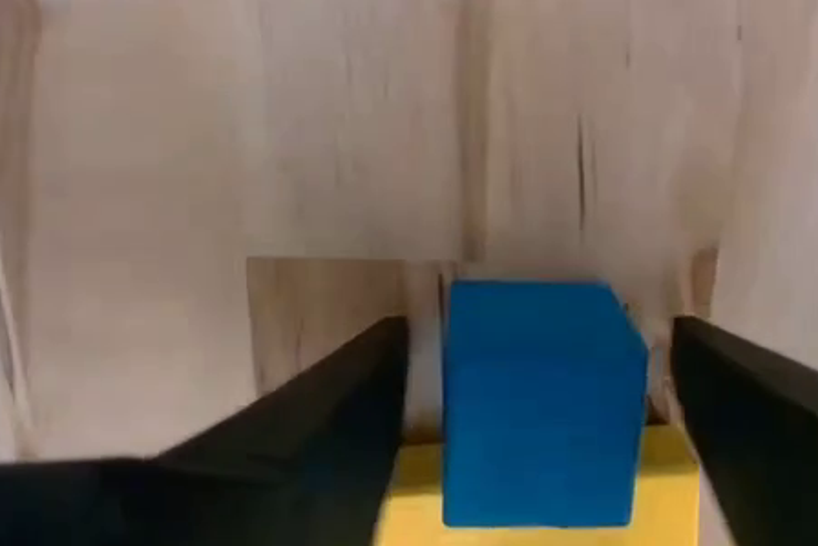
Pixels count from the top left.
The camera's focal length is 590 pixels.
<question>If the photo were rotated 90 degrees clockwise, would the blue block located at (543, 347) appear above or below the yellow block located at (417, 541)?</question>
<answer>Below.</answer>
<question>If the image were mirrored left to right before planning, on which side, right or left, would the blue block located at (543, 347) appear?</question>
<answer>Left.</answer>
